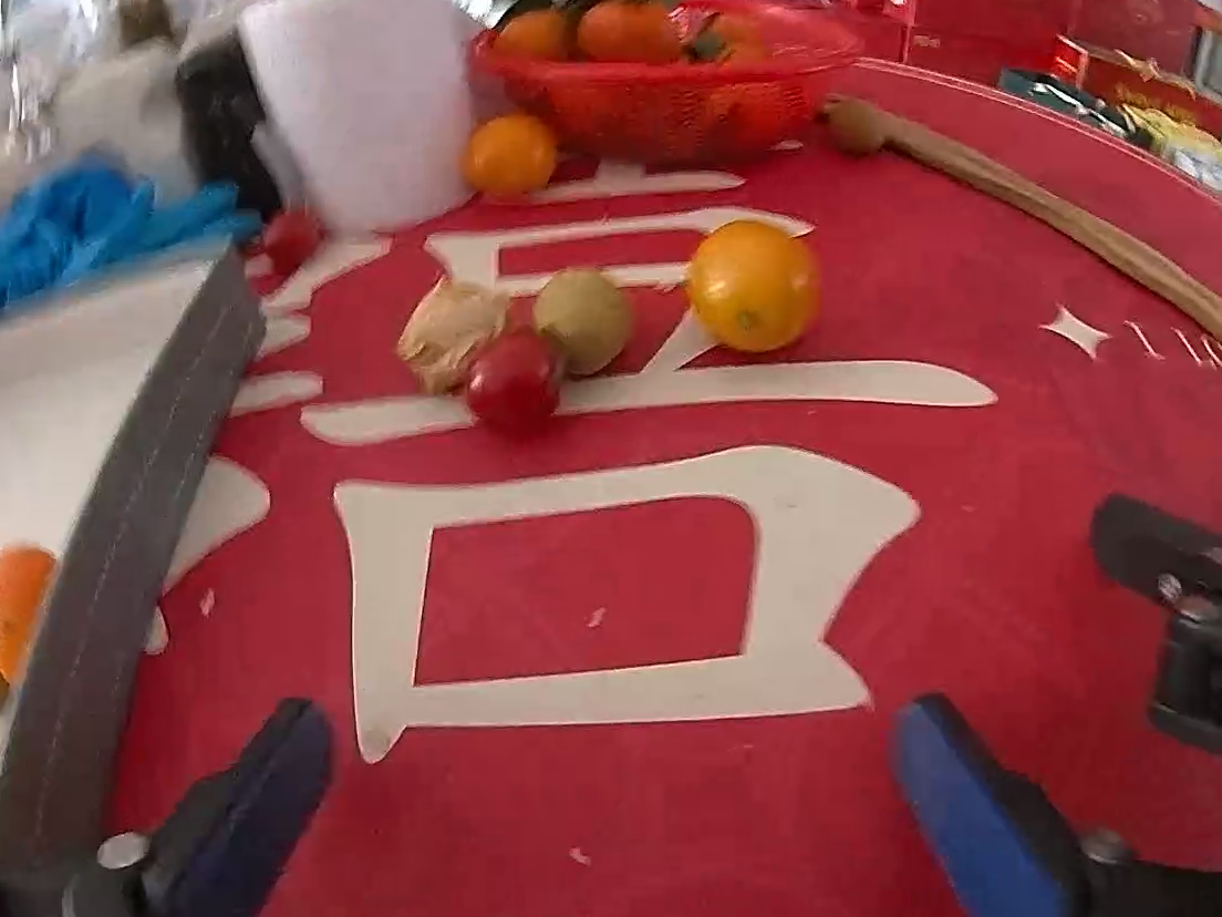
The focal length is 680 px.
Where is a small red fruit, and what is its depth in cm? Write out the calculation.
Pixel: (515, 377)
Opposite edges: (495, 429), (537, 334)
Apparent size = sqrt((537 - 495)**2 + (429 - 334)**2) = 104 px
Physical size ~ 2.3 cm
Depth = focal length * physical size / apparent size = 680 * 2.3 / 104 = 15.0 cm
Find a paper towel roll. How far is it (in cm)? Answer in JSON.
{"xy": [361, 72], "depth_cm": 18.0}
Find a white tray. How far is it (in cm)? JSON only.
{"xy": [34, 388], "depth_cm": 19.2}
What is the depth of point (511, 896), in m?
0.098
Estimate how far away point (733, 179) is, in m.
0.234
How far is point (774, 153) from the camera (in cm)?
24.9
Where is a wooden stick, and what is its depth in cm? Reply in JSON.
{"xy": [859, 117], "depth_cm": 23.6}
